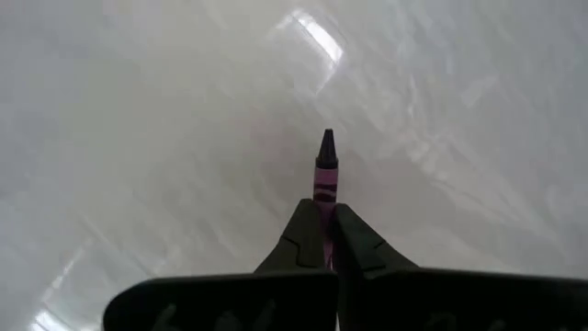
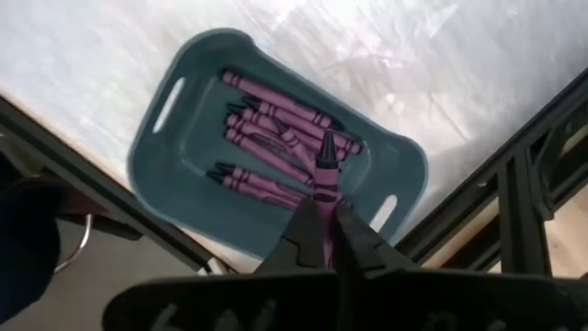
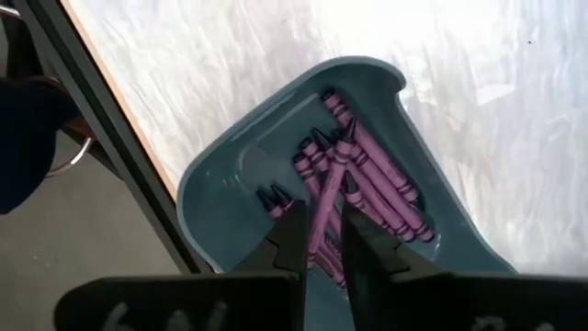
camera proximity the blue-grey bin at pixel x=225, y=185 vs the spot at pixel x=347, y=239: the spot at pixel x=347, y=239
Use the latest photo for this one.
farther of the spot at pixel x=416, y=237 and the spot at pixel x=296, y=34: the spot at pixel x=416, y=237
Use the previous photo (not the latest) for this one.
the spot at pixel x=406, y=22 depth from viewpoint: 210 mm
